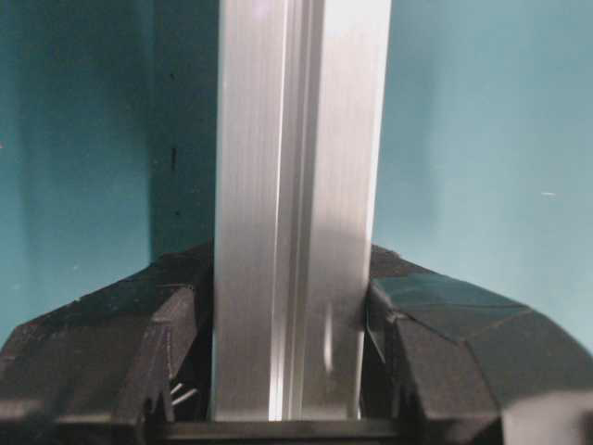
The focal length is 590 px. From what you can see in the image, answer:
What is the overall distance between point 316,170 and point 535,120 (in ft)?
0.324

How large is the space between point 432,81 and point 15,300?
0.144 metres

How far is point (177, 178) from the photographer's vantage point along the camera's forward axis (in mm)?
174

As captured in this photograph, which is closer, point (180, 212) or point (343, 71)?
point (343, 71)

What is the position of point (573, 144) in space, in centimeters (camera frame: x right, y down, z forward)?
(8.8, -2.3, 17.9)

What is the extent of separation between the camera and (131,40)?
0.165 m

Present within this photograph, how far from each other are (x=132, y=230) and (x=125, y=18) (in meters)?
0.061

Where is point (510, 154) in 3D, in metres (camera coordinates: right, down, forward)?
(0.069, -0.020, 0.180)

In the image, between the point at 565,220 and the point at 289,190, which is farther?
the point at 565,220

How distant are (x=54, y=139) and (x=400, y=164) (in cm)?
10.3

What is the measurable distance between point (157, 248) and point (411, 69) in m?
0.093

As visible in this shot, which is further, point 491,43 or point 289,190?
point 491,43

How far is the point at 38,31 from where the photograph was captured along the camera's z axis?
0.164 m

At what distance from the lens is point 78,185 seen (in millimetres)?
174

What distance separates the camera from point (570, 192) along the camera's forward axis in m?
0.183

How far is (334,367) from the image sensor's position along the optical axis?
0.380 feet

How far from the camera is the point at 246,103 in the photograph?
110mm

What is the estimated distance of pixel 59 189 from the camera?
0.174 m

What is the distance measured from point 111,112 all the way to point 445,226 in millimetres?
106

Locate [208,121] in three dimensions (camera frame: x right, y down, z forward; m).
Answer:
(-0.022, -0.028, 0.170)

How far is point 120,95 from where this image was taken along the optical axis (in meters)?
0.168
